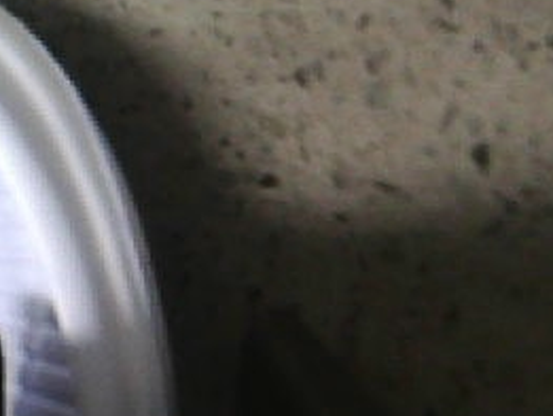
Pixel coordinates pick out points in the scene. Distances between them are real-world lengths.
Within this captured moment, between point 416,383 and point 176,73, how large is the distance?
0.049m

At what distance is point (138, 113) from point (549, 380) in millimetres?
60

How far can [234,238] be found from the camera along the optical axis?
134mm

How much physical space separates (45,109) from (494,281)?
0.054m

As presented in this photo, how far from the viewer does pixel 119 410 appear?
10.9cm

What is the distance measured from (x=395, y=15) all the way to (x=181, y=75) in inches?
1.18

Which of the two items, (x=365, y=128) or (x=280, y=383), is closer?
(x=280, y=383)

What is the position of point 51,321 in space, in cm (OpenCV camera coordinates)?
(-2.7, 1.4, 12.6)

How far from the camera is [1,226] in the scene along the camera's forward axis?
0.132 metres

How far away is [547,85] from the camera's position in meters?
0.116

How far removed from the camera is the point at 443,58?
0.121 meters

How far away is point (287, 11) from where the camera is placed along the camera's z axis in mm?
130

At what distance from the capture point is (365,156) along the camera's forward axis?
0.125 metres

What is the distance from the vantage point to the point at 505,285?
0.119 meters

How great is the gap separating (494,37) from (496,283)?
2.7 centimetres

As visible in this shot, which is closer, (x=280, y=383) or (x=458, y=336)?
(x=280, y=383)

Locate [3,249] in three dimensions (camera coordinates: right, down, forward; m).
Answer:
(-0.035, 0.006, 0.132)

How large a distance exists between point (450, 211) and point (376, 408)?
0.032 meters

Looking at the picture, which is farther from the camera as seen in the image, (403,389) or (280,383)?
(403,389)

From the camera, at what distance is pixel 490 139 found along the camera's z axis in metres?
0.119

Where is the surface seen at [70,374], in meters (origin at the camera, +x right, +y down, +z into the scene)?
(-0.022, 0.018, 0.111)
